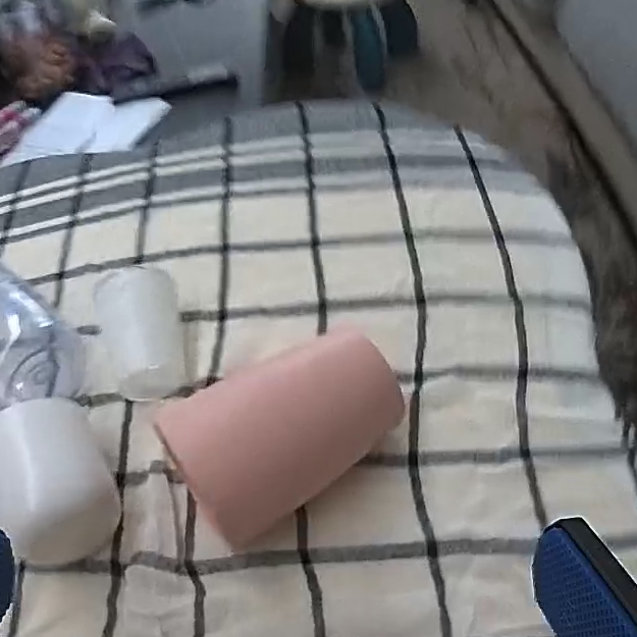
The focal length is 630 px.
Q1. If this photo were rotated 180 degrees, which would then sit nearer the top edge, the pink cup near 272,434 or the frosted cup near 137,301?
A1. the pink cup

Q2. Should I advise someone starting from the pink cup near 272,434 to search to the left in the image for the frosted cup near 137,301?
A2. yes

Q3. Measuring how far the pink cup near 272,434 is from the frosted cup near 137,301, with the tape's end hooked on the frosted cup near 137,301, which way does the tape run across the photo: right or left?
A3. right

